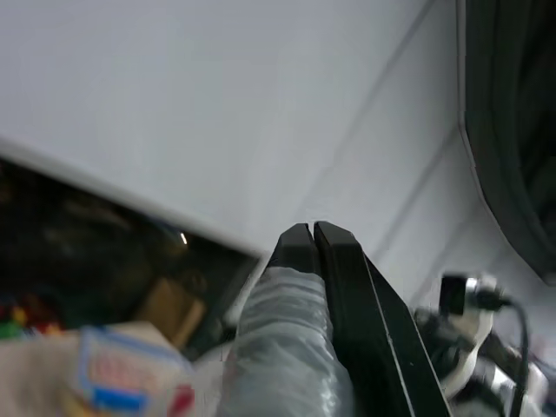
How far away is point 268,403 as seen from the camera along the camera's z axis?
0.07m

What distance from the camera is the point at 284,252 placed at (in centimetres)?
7.8

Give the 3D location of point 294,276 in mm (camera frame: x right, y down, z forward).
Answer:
(4, 14, 73)

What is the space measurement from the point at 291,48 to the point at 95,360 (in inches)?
29.95

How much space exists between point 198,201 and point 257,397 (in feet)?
2.75

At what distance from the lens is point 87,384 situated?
45.4 centimetres

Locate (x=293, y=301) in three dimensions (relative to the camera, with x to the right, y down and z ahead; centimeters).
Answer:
(0.4, 2.0, 7.3)

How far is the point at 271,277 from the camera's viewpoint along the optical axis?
0.244 ft

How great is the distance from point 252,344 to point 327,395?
0.064 ft

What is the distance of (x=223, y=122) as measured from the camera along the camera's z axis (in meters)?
0.82

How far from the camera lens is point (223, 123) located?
82.2 cm

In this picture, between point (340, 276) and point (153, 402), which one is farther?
point (153, 402)

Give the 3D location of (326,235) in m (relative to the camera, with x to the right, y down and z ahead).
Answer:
(0.012, 0.006, 0.083)

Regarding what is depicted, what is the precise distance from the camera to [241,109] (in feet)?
2.73

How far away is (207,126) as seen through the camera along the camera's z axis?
802 mm

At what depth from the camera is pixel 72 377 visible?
453 millimetres

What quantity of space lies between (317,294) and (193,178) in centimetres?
80.4

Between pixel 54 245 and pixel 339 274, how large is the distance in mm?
1028
